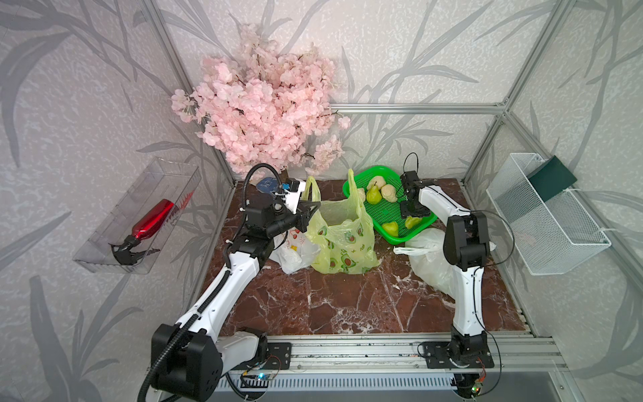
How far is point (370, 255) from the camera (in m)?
0.860
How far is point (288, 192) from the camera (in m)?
0.643
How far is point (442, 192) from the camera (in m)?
0.738
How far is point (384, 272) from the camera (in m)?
0.931
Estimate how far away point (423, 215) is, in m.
0.971
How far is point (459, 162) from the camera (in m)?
1.200
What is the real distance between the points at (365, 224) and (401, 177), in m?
0.228
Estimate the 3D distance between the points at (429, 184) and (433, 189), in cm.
5.1
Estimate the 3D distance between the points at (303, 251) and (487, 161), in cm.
90.7
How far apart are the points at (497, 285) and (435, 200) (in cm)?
46.9
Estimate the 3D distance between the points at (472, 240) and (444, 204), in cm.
11.5
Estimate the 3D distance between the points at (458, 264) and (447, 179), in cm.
74.6
